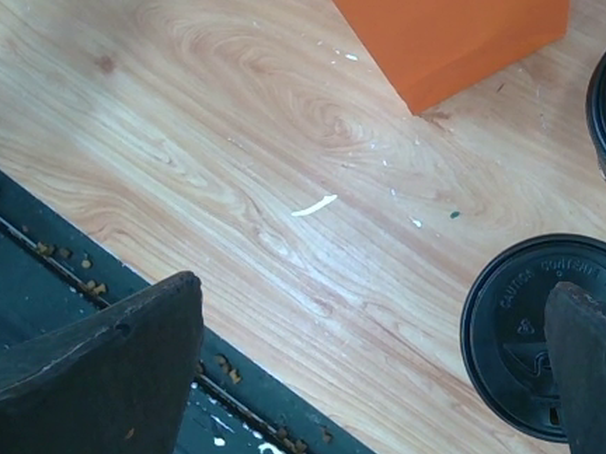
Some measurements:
Please give distance of the surface at [369, 261] from the surface at [52, 449]. -> approx. 314mm
the depth at the surface at [299, 318]? -> approx. 409mm
Tell me the distance from the viewpoint to the surface at [341, 150]. -> approx. 411mm
What's the z-distance of the surface at [369, 261] from the camera? -> approx. 395mm
need distance the surface at [406, 13] to the surface at [341, 150] -> approx. 149mm
Measure how far the surface at [299, 318] and the surface at [90, 41] are from each other. -> approx. 278mm
Relative to the camera, is the surface at [90, 41] farther off than the surface at [406, 13]? True or false? -> true
